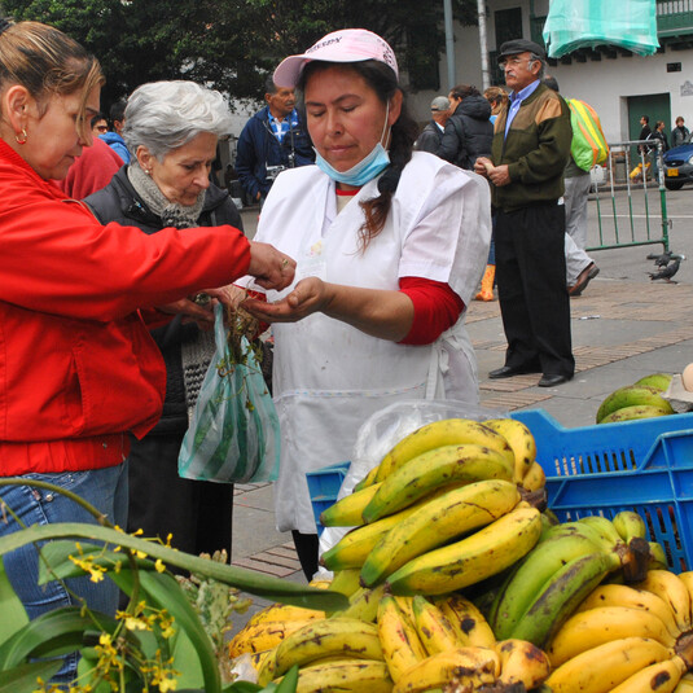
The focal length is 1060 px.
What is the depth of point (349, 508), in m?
2.287
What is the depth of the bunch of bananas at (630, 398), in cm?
286.7
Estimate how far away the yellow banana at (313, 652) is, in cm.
197.7
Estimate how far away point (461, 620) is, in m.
1.915
